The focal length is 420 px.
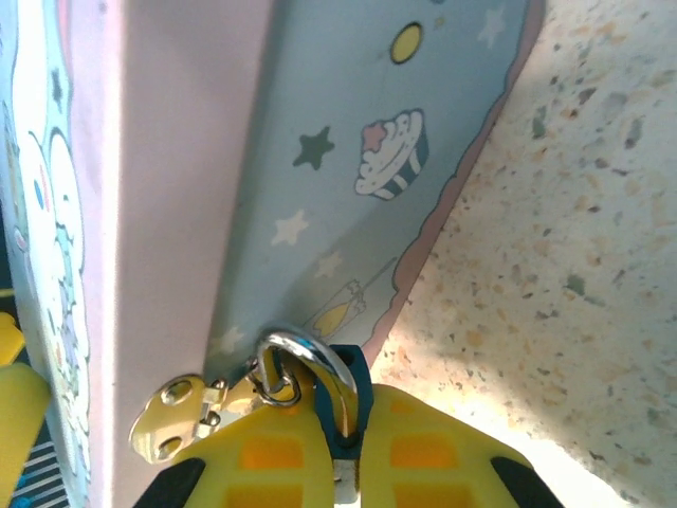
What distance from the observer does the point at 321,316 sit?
0.281ft

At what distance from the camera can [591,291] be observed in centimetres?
7.8

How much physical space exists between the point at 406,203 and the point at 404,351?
0.167 feet

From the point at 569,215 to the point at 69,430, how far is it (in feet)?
0.403

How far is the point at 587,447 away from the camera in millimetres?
82

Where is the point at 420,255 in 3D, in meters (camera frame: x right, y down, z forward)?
(0.019, -0.001, 0.101)

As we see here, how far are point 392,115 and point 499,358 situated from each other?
6.2 cm

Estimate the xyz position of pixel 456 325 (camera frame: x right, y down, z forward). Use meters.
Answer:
(0.029, 0.016, 0.102)

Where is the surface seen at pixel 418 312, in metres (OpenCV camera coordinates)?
(0.021, 0.014, 0.110)

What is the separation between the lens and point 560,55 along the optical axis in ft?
0.249

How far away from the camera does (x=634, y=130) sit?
0.227 feet

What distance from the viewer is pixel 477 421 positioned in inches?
3.97

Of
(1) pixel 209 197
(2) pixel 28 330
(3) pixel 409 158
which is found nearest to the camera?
(1) pixel 209 197

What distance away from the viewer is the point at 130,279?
5.0 centimetres

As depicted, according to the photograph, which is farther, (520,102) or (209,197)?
(520,102)

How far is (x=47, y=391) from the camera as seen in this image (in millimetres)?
126

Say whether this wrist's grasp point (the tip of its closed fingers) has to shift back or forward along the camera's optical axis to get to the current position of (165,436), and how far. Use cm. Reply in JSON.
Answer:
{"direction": "back", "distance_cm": 2.0}

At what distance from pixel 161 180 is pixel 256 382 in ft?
0.162

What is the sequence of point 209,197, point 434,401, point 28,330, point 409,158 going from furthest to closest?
1. point 28,330
2. point 434,401
3. point 409,158
4. point 209,197

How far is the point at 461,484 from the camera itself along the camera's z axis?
2.27 inches

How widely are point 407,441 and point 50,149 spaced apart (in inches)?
2.92

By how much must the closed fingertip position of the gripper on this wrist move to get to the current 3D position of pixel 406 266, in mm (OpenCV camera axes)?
(15, -33, 6)

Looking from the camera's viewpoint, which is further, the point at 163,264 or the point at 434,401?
the point at 434,401

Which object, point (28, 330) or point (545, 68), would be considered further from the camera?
point (28, 330)

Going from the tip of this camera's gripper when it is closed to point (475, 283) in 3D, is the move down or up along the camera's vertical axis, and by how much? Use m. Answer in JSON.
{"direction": "up", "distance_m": 0.029}

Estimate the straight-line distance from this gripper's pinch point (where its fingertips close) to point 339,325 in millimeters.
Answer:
19

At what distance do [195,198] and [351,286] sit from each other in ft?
0.146
